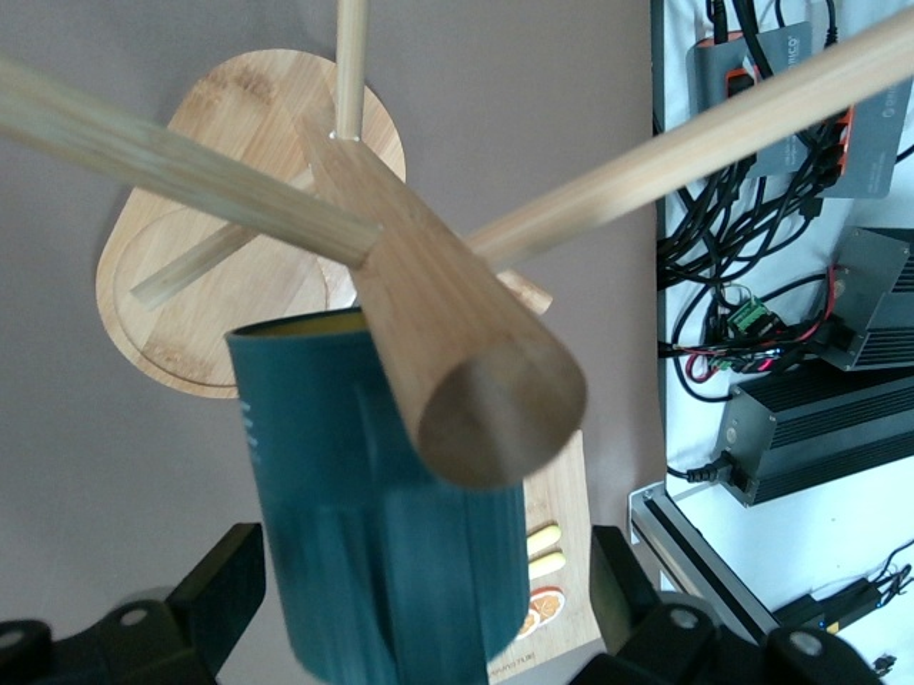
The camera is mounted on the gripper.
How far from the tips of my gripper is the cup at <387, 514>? 69 mm
